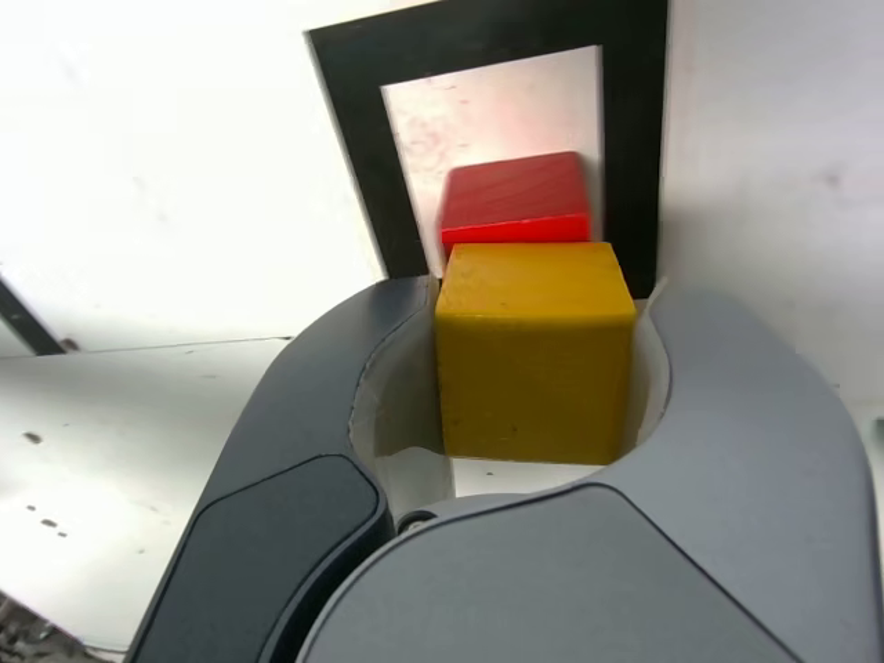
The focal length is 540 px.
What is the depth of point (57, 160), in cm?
18.9
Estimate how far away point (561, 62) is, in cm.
14.8
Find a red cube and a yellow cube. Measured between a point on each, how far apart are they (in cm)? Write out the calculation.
Red cube: pixel (515, 199), depth ≈ 14.6 cm
Yellow cube: pixel (535, 348), depth ≈ 10.6 cm
Gap in the image plane ≈ 3.9 cm
Depth gap = 14.6 - 10.6 = 4.0 cm
Total distance = √(gap in the image plane² + depth gap²) = √(3.9² + 4.0²) = 5.6 cm
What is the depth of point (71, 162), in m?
0.188
